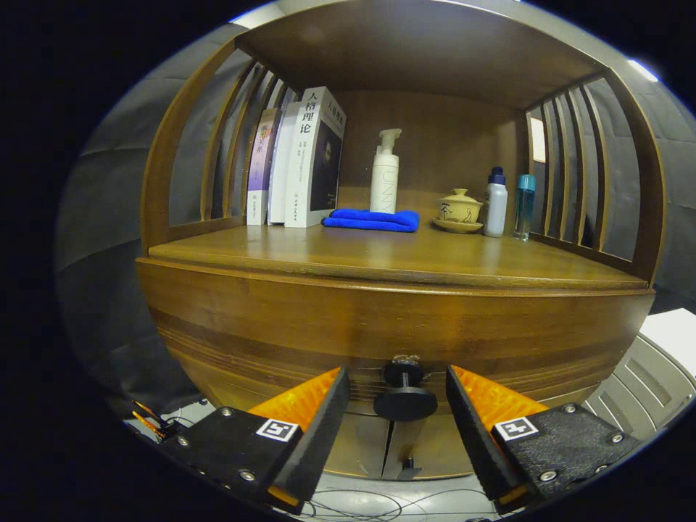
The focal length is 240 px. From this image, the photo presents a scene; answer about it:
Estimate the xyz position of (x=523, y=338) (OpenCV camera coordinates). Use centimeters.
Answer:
(11.3, 5.9, 11.7)

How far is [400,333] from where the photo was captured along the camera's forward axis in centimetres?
13.0

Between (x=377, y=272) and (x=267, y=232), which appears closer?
(x=377, y=272)

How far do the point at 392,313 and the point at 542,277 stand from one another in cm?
10.9

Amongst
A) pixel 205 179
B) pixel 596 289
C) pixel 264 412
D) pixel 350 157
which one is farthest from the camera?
pixel 350 157

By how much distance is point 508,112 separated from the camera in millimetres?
344

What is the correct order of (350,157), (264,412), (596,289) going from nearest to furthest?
1. (264,412)
2. (596,289)
3. (350,157)

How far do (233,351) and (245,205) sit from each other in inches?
11.28

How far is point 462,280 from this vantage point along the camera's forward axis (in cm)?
13.0

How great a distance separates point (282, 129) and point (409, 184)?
28.0 cm

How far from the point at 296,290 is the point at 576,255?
343 mm

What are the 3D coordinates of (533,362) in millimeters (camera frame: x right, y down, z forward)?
(132, 86, 119)

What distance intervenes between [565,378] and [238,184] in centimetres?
50.1

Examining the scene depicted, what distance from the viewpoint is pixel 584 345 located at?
0.108 meters

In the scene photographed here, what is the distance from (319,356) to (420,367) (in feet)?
0.217

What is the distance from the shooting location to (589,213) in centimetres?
19.5

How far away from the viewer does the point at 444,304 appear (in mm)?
122

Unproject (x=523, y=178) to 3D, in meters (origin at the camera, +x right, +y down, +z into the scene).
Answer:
(0.305, -0.180, 0.319)

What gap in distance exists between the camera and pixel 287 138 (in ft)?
1.010

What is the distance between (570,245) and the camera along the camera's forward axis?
0.783ft

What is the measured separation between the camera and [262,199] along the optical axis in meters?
0.355

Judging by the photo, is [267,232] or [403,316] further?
[267,232]

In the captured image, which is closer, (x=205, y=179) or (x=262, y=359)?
(x=262, y=359)
